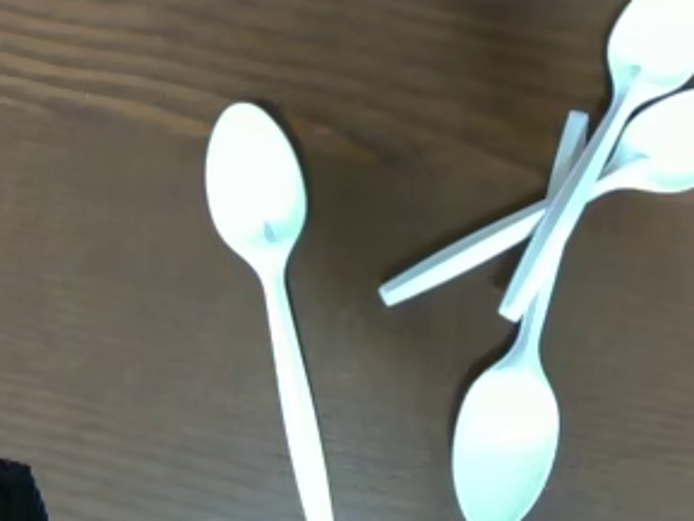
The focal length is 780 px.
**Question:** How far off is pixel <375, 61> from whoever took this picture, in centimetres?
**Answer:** 32.3 cm

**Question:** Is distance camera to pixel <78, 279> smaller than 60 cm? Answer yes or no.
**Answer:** Yes

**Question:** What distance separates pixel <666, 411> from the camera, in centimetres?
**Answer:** 29.0 cm

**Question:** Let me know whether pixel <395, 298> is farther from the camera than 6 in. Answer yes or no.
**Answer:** Yes

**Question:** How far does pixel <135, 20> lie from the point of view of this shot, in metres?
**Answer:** 0.333 m

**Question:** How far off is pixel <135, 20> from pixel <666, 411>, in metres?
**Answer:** 0.267 m

